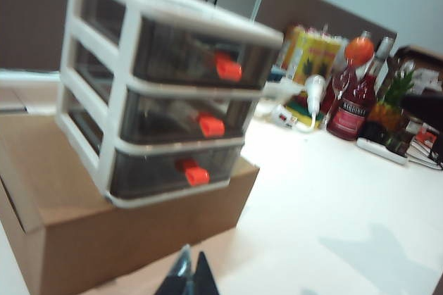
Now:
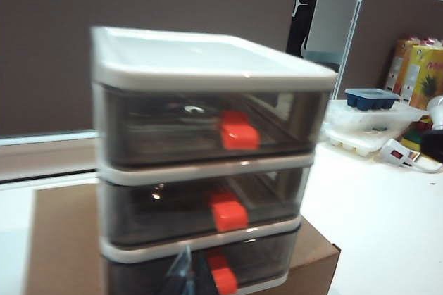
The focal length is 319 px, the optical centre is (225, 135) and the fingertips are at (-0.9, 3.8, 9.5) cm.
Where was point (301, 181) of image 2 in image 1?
[248, 113]
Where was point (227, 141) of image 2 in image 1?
[220, 71]
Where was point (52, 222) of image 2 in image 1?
[23, 141]
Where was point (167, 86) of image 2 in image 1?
[185, 25]
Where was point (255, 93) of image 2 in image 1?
[227, 42]
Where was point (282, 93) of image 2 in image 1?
[243, 45]
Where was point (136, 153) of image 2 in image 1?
[157, 71]
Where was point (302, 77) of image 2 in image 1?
[257, 34]
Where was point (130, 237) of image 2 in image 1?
[139, 137]
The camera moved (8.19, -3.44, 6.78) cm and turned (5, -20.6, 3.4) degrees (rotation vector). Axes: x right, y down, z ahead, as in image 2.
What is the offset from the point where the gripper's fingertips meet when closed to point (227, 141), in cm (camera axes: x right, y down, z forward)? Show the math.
In image 1: (220, 71)
Lens distortion: small
Without the rotation = (220, 71) rotated by (-5, 20.6, -3.4) degrees = (335, 94)
Disparity in x = 335 - 227 = 108 px
Pixels from centre = 335 - 225 = 110 px
Depth = (focal length * move right - pixels from centre * move ahead) / disparity = (319 * 8.19 - 110 * 6.78) / 108 = (2612.61 - 745.8) / 108 = 1866.81 / 108 = 17.3 cm
Right of the camera = (x - centre x) * depth / focal length = (227 - 225) * 17.3 / 319 = 0.1 cm
Down from the camera = (y - centre y) * depth / focal length = (141 - 135) * 17.3 / 319 = 0.3 cm
From the fingertips = (right, down, depth) - fingertips = (0.1, 0.3, 17.3) - (-0.9, 3.8, 9.5) = (1.0, -3.5, 7.8) cm
Between the fingers? no
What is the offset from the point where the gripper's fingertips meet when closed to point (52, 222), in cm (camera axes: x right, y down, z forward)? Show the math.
In image 1: (23, 141)
Lens distortion: small
Without the rotation = (23, 141) rotated by (-5, 20.6, -3.4) degrees = (159, 174)
Disparity in x = 159 - 52 = 107 px
Pixels from centre = 159 - 225 = -66 px
Depth = (focal length * move right - pixels from centre * move ahead) / disparity = (319 * 8.19 - (-66) * 6.78) / 107 = (2612.61 - (-447.48)) / 107 = 3060.09 / 107 = 28.6 cm
Right of the camera: about -15.3 cm
Down from the camera: about 7.7 cm
From the fingertips = (right, down, depth) - fingertips = (-15.3, 7.7, 28.6) - (-0.9, 3.8, 9.5) = (-14.4, 3.9, 19.1) cm
Between the fingers? no
